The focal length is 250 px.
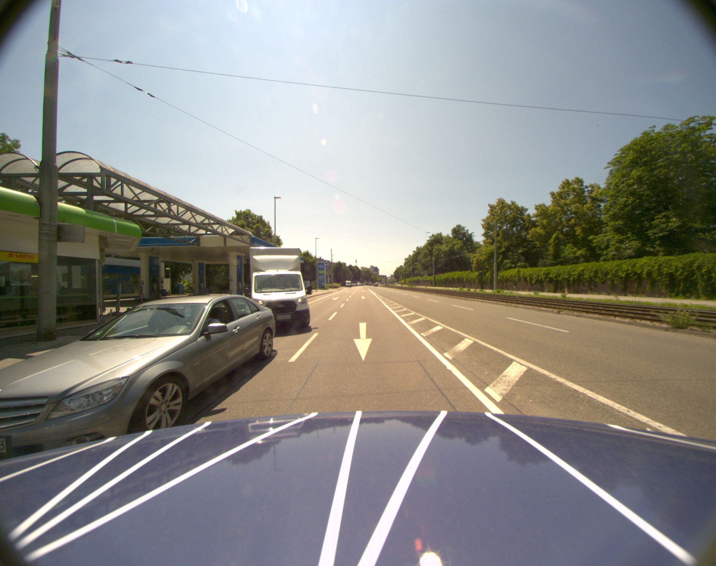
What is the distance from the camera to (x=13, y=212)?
6.26 meters

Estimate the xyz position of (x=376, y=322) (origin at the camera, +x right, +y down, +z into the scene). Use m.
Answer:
(0.69, 1.53, 10.34)

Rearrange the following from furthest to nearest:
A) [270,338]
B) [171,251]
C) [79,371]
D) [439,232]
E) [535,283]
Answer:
[439,232] > [535,283] > [171,251] > [270,338] > [79,371]

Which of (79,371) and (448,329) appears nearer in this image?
(79,371)

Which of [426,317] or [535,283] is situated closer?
[426,317]

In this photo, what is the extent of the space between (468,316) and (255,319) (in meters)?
9.59

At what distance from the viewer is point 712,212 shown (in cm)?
1779

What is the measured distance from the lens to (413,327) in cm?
916

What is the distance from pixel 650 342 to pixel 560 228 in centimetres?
3460

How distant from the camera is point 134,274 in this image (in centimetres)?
2982

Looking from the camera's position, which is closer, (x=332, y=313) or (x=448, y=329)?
(x=448, y=329)

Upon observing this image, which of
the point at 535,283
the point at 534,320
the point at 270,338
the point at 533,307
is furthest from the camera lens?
the point at 535,283

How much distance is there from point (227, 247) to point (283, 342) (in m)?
17.2

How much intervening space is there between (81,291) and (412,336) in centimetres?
1642

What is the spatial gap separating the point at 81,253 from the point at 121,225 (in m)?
1.53

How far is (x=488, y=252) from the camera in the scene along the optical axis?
40.4 meters

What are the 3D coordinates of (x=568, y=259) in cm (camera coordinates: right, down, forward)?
(2754, -341, 3315)

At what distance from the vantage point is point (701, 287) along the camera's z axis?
15687 mm

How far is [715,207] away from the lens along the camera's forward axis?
17.6 meters

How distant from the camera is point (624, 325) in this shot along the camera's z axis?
864 cm

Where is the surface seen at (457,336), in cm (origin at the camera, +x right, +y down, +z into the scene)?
(293, 150, 748)

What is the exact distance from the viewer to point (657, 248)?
1982cm

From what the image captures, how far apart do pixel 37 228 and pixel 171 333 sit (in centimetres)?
642
